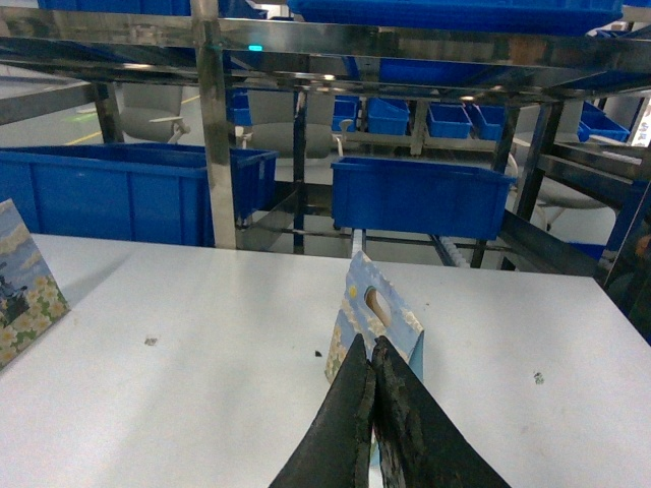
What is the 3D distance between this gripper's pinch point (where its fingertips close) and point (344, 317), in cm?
31.5

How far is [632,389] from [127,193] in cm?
82.0

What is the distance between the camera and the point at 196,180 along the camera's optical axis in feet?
2.410

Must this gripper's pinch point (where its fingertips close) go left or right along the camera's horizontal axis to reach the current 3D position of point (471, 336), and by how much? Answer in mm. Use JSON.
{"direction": "right", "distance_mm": 173}

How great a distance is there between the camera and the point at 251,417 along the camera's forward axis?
0.409 m

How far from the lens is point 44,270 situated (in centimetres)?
50.4

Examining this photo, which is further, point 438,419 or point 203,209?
point 203,209

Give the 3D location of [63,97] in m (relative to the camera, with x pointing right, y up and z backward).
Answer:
(-0.757, 0.445, -1.143)

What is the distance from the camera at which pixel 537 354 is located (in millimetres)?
506

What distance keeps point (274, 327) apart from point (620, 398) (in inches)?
16.09

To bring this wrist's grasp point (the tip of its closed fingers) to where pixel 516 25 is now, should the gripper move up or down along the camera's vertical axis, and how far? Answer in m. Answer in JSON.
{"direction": "up", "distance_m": 0.314}

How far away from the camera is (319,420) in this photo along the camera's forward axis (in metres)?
0.071

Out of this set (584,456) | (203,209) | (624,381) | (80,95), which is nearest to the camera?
(584,456)

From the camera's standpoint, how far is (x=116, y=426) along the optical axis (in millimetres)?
396

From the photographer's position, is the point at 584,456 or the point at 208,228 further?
the point at 208,228

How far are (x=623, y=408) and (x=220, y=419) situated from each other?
428mm

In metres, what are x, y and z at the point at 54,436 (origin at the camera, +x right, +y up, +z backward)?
(-0.262, -0.172, -0.384)

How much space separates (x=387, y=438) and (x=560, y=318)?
585 mm

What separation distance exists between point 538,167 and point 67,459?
3.991ft

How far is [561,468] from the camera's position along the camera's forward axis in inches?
14.82

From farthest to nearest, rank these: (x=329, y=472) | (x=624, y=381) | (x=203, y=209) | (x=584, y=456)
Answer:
(x=203, y=209) > (x=624, y=381) > (x=584, y=456) > (x=329, y=472)

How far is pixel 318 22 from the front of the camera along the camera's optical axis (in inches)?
21.78

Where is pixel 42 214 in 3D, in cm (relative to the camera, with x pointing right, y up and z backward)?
(-55.9, 7.8, -78.2)

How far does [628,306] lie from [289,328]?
0.591 m

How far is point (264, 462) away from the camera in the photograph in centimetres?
36.9

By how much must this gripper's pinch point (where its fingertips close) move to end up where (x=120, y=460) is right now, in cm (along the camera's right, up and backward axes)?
(-20.0, -16.3, -26.5)

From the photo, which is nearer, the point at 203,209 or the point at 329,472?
the point at 329,472
